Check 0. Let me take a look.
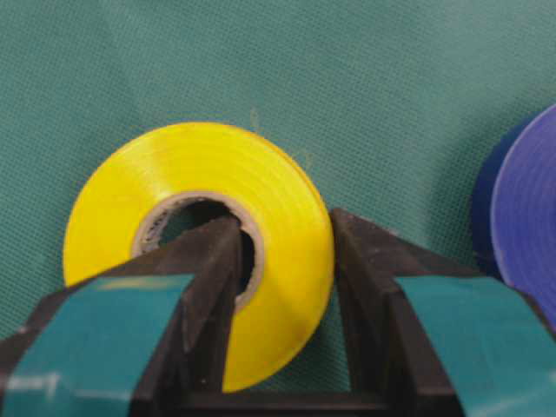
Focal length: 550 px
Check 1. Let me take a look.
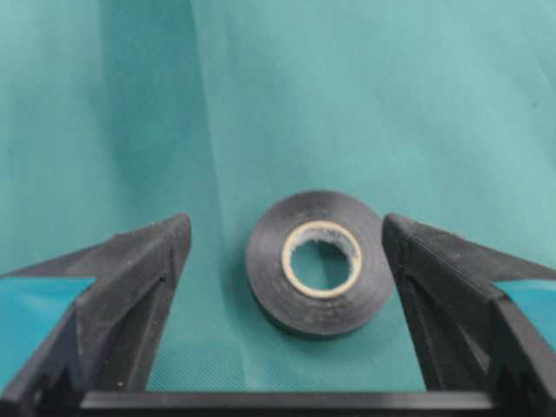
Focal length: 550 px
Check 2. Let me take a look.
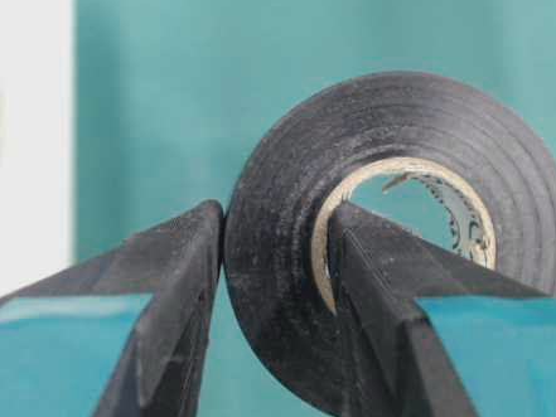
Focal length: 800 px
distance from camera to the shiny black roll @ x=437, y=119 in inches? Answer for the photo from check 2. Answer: Approximately 5.6 inches.
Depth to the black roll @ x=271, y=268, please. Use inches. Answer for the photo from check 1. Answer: Approximately 9.9 inches.
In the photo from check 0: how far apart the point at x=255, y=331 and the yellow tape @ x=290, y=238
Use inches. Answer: Approximately 1.0 inches.
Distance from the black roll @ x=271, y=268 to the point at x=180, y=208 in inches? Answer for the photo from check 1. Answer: Approximately 2.3 inches.
